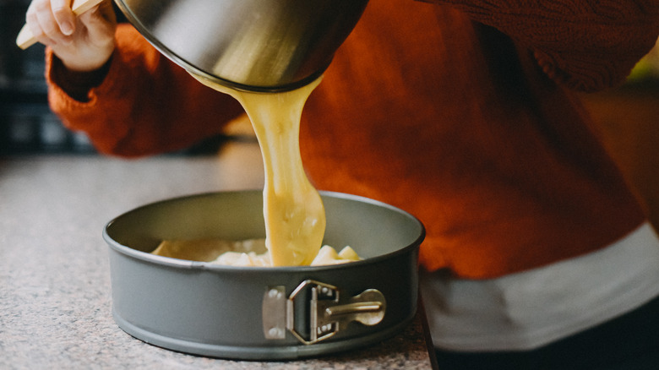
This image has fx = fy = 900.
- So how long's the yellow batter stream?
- 15.3 cm
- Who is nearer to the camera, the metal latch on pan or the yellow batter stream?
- The metal latch on pan
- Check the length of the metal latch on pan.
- 9.1 cm
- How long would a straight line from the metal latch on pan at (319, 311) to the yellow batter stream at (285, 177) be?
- 15.9 cm
